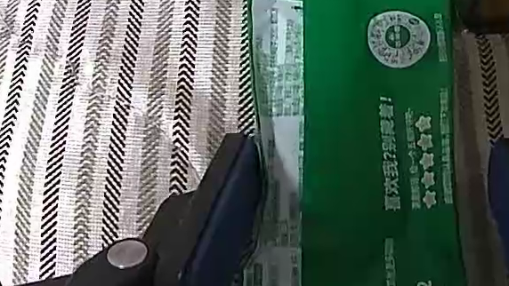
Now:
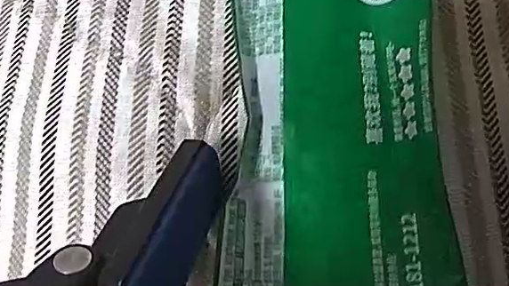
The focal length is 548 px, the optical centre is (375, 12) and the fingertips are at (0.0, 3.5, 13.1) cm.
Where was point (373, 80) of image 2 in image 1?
[392, 147]
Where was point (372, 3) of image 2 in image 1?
[392, 66]
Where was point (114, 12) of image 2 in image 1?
[120, 57]
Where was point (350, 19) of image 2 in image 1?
[370, 81]
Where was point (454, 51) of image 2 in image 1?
[469, 117]
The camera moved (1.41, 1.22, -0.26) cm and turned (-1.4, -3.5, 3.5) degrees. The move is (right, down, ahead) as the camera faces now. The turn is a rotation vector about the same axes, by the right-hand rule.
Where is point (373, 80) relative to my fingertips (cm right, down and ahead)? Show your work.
In image 1: (392, 147)
Lens distortion: small
Without the rotation = (392, 147) rotated by (1.4, 3.5, -3.5) degrees = (433, 131)
Shift in x = 433 - 373 = 60 px
Pixels from centre = 433 - 375 = 58 px
Depth = (focal length * move right - pixels from centre * move ahead) / shift = (548 * 1.41 - 58 * (-0.26)) / 60 = (772.68 - (-15.08)) / 60 = 787.76 / 60 = 13.1 cm
Right of the camera = (x - centre x) * depth / focal length = (373 - 375) * 13.1 / 548 = 0.0 cm
Down from the camera = (y - centre y) * depth / focal length = (80 - 12) * 13.1 / 548 = 1.6 cm
From the fingertips = (right, down, depth) - fingertips = (0.0, 1.6, 13.1) - (0.0, 3.5, 13.1) = (0.0, -1.9, 0.0) cm
Between the fingers? maybe
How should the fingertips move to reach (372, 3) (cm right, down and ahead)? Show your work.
In image 1: (392, 66)
Lens distortion: small
Without the rotation = (392, 66) rotated by (1.4, 3.5, -3.5) degrees = (428, 51)
Shift in x = 428 - 372 = 56 px
Pixels from centre = 428 - 375 = 53 px
Depth = (focal length * move right - pixels from centre * move ahead) / shift = (548 * 1.41 - 53 * (-0.26)) / 56 = (772.68 - (-13.78)) / 56 = 786.46 / 56 = 14.0 cm
Right of the camera = (x - centre x) * depth / focal length = (372 - 375) * 14.0 / 548 = -0.1 cm
Down from the camera = (y - centre y) * depth / focal length = (3 - 12) * 14.0 / 548 = -0.2 cm
From the fingertips = (right, down, depth) - fingertips = (-0.1, -0.2, 14.0) - (0.0, 3.5, 13.1) = (-0.1, -3.7, 0.9) cm
Between the fingers? no
